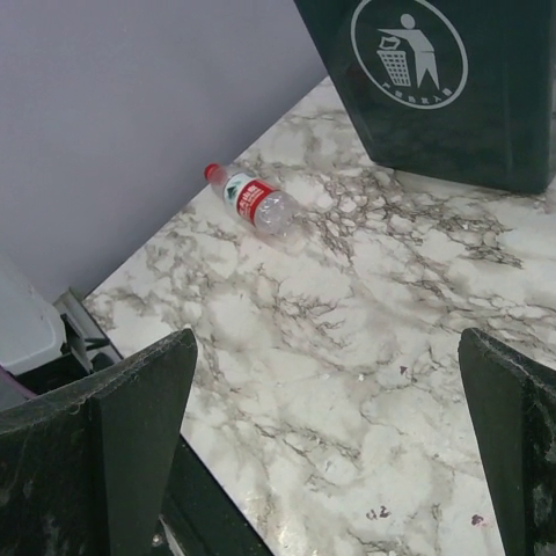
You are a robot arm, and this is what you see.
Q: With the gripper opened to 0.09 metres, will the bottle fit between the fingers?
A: yes
